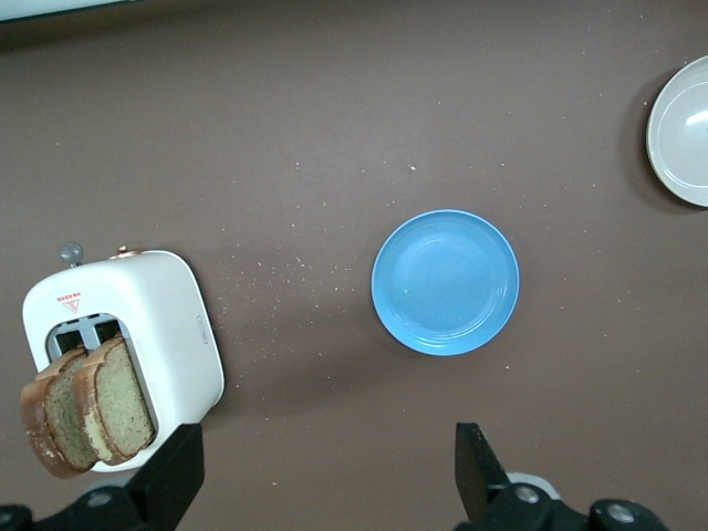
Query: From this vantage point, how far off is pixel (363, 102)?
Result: Depth: 56.7 centimetres.
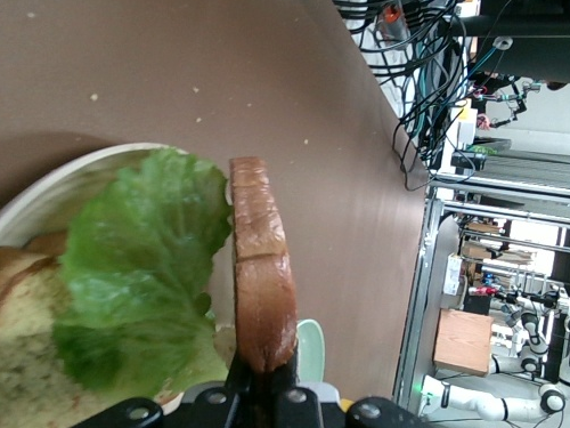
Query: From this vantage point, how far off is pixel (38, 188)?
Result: Depth: 17.3 centimetres.
